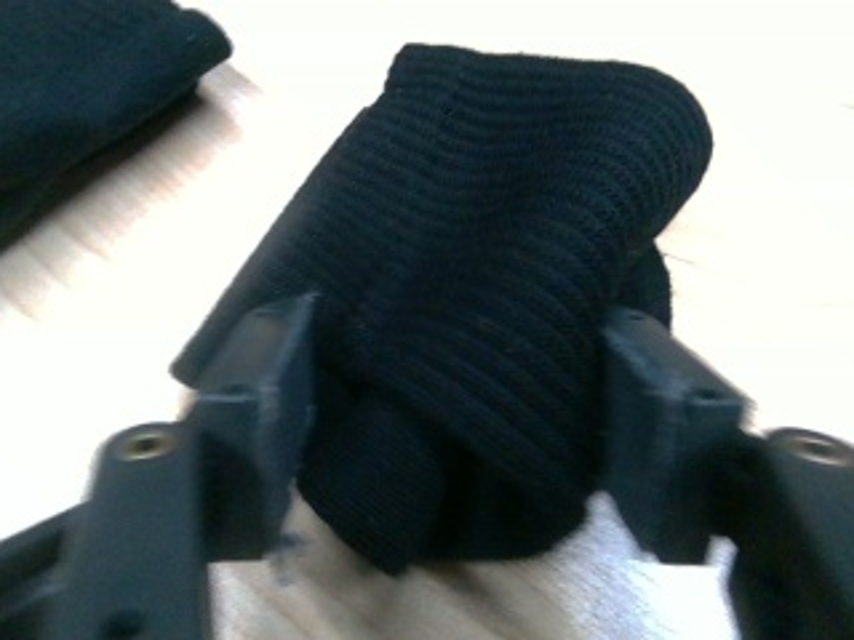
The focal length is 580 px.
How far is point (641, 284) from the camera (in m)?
0.094
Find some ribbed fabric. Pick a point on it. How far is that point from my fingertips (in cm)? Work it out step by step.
Where the fingertips would meet: at (429, 353), depth ≈ 11.2 cm
Ribbed fabric: at (489, 198), depth ≈ 8.8 cm
Ahead = object depth - fingertip depth = 8.8 - 11.2 = -2.4 cm
Right of the fingertips ≈ 0.7 cm
Down from the fingertips ≈ -2.5 cm
Total distance = √(ahead² + right² + down²) = √((-2.4)² + 0.7² + (-2.5)²) = 3.5 cm
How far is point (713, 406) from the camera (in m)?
0.062
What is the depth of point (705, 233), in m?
0.132
